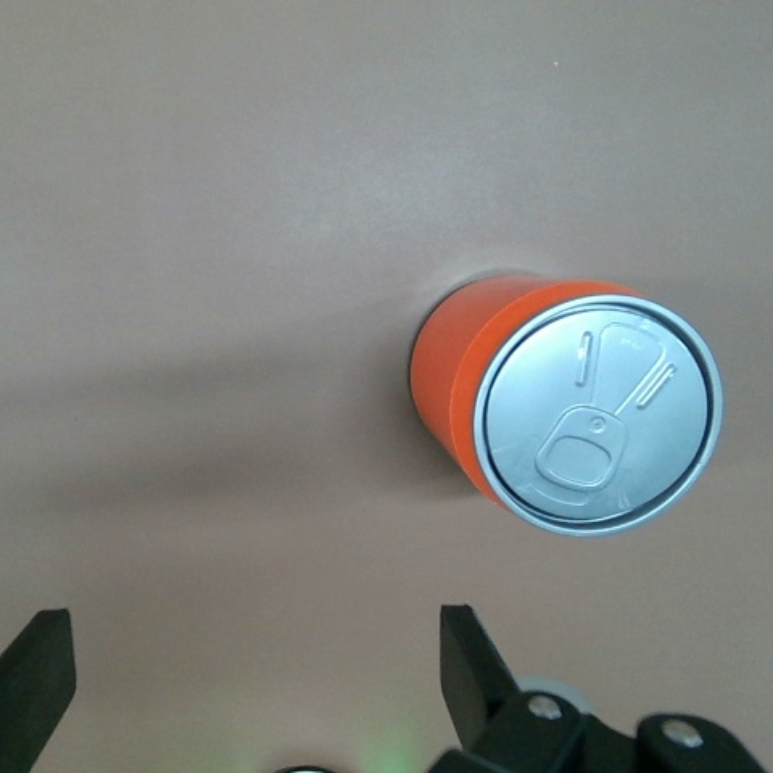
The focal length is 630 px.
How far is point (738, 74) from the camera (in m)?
0.56
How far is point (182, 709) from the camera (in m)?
0.71
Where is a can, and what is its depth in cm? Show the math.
Pixel: (572, 393)
Opposite edges: (503, 505), (624, 286)
Size in pixels = √((624 - 503)² + (505 - 286)²) = 250 px
True size ≈ 16.5 cm
Depth = focal length · true size / size in pixels = 630 · 16.5 / 250 = 41.6 cm
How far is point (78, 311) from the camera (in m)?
0.62
